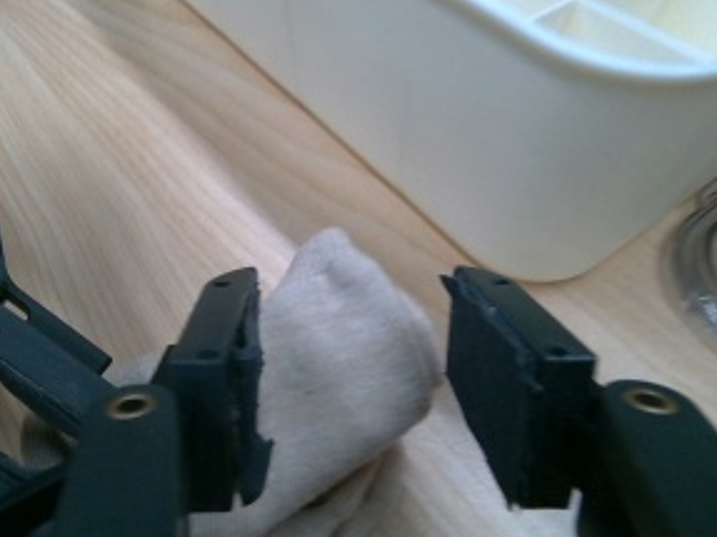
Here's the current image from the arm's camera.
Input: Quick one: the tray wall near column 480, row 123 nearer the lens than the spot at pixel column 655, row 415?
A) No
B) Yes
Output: A
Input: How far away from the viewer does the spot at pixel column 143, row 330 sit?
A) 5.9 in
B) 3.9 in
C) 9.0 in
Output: A
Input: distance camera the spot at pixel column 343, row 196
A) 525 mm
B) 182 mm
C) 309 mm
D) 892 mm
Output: B
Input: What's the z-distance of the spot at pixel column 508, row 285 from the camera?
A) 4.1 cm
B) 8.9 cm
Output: B
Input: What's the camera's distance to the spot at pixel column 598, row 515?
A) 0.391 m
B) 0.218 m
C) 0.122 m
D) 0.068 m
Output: D
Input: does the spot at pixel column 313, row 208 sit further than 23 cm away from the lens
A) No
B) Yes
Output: A
